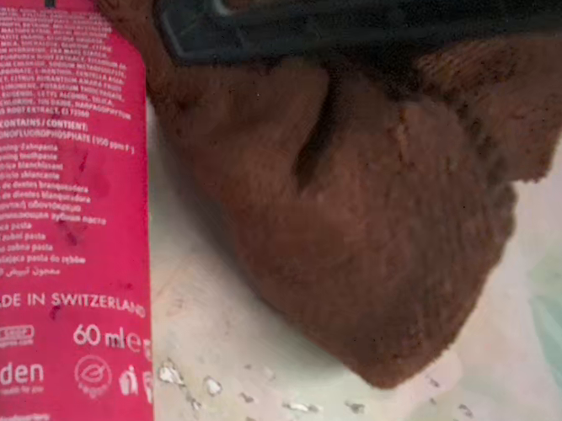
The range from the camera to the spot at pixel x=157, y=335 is 4.6 inches.
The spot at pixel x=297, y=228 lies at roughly 4.5 inches from the camera.
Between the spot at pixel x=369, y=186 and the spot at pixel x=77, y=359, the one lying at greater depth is the spot at pixel x=369, y=186.
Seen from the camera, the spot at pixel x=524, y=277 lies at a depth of 6.7 inches.
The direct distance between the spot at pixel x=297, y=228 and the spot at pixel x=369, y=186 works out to 0.5 inches.
